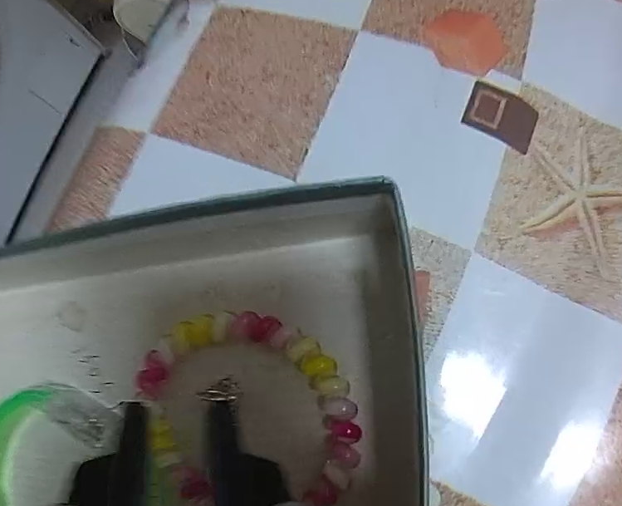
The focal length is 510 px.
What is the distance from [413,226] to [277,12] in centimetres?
10.2

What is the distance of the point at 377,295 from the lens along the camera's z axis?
0.151 m

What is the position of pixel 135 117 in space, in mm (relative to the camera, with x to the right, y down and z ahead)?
(-68, -56, 192)

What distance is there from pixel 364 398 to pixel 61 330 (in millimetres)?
110

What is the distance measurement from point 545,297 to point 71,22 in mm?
950

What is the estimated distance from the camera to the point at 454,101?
16.8cm

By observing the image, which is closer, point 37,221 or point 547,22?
point 547,22

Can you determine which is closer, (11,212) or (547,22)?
(547,22)

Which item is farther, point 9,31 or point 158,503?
point 9,31

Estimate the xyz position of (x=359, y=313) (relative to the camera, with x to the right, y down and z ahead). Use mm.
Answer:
(14, 17, 151)

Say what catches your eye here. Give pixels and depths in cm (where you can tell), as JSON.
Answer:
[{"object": "checkered bench", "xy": [559, 138], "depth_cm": 15.8}, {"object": "charm", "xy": [222, 390]}]

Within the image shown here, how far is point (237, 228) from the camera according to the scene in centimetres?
14.5

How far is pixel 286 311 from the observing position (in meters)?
0.155

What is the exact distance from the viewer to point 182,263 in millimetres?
165

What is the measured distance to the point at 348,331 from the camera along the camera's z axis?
0.490 ft

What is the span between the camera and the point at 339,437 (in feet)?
0.461

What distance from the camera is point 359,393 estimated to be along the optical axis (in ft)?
0.470

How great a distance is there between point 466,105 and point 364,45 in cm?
4.4
